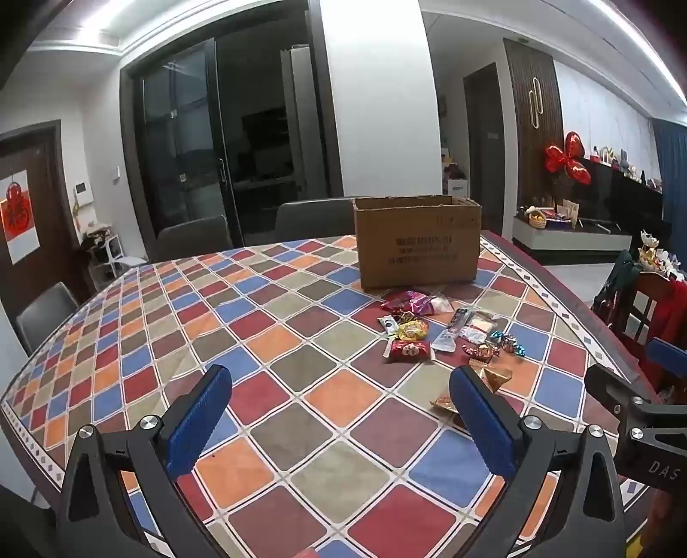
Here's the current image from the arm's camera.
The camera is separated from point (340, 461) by 215 millimetres.
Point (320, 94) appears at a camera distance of 1163 millimetres.
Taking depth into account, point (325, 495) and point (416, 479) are 83 millimetres apart.
